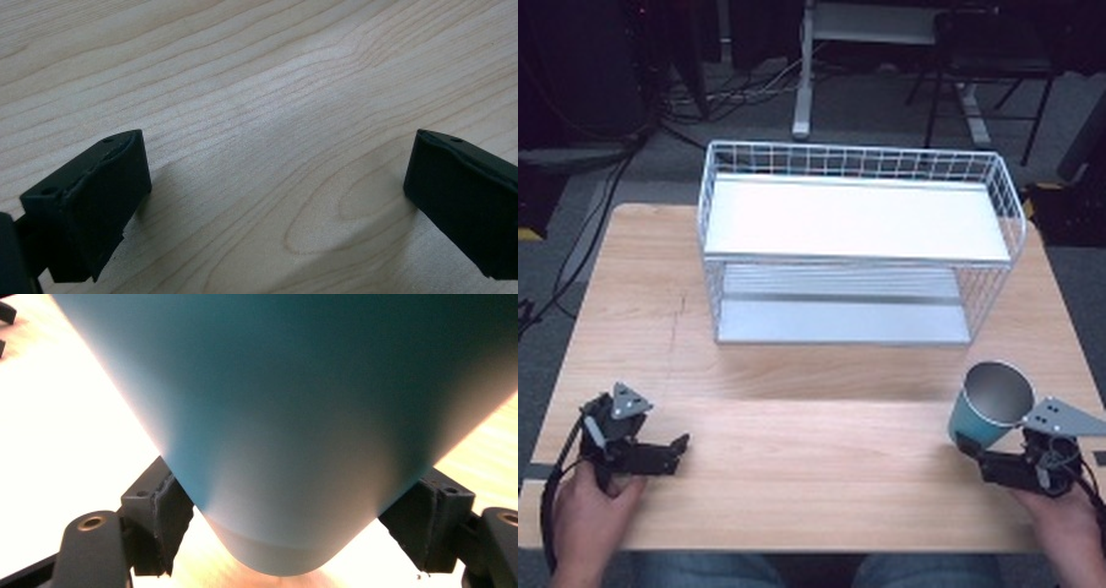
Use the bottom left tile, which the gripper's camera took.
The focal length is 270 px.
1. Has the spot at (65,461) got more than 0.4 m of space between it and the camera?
no
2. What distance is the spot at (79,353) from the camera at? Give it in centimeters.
30.4 cm
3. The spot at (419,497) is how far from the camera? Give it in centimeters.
7.3 cm
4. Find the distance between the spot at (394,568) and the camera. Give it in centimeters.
14.7 cm
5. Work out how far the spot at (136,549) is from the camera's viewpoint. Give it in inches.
2.8 in
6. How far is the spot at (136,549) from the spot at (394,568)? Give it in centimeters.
13.9 cm
